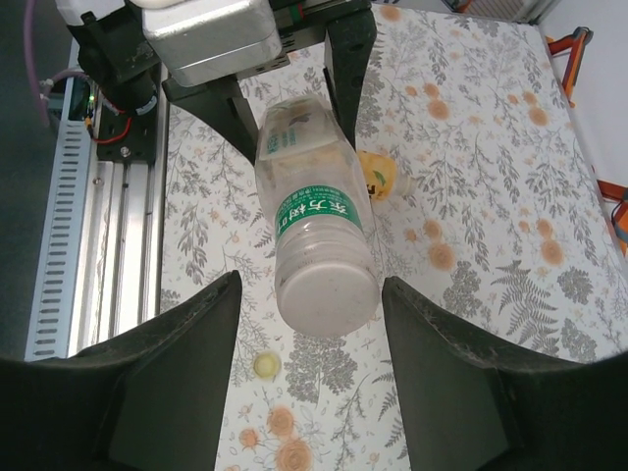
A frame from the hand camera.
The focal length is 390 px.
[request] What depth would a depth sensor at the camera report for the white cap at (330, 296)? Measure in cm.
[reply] 14.2
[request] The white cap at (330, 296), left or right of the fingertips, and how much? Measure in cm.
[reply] right: 0.7
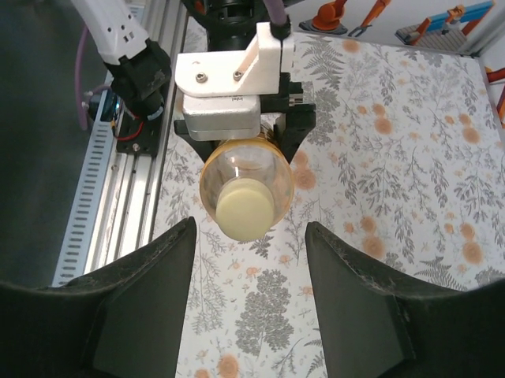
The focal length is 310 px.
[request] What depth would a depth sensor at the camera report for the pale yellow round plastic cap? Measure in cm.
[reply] 15.4
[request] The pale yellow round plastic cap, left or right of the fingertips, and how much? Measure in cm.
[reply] left: 0.2
